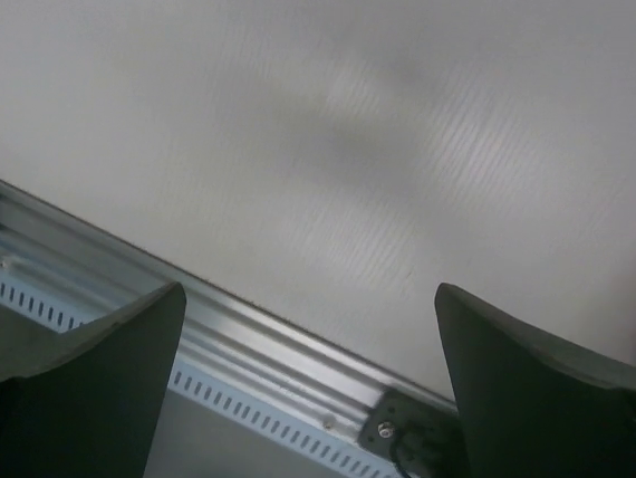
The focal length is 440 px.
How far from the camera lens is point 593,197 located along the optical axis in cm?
33.1

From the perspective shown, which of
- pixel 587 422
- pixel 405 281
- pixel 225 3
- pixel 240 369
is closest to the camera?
pixel 587 422

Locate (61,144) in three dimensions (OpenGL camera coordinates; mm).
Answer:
(-226, 83, -377)

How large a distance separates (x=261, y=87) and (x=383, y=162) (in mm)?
111

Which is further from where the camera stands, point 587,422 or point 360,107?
point 360,107

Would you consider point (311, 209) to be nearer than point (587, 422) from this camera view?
No

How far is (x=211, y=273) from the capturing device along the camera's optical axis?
39.3 centimetres

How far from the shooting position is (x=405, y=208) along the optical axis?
35.2 centimetres

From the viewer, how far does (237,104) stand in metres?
0.346

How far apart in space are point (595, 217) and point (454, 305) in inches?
10.58

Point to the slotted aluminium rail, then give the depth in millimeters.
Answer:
[230,356], 415 millimeters

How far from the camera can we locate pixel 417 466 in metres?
0.409

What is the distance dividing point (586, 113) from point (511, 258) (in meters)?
0.118

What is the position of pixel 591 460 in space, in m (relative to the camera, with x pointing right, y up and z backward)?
(0.043, -0.035, -0.068)

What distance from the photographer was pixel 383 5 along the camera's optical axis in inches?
12.25

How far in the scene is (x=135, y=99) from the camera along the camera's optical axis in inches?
14.01

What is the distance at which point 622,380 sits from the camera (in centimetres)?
7.1

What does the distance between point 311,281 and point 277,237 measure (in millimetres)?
50
